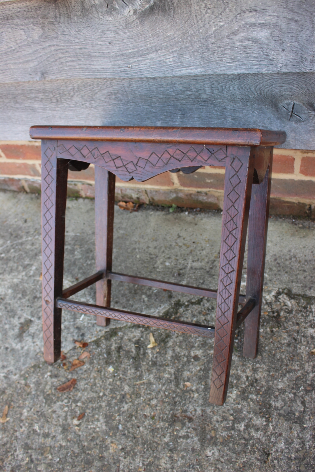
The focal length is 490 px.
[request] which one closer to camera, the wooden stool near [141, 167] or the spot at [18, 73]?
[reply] The wooden stool near [141, 167], it seems.
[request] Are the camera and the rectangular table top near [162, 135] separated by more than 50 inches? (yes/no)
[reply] No.
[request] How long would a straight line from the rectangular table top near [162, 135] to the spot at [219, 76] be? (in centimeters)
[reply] About 28 centimeters, straight-line.
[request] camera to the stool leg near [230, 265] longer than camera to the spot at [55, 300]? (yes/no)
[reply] No.
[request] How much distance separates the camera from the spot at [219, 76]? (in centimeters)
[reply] It's about 104 centimeters away.
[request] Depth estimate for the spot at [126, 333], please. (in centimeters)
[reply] The spot at [126, 333] sits about 120 centimeters away.
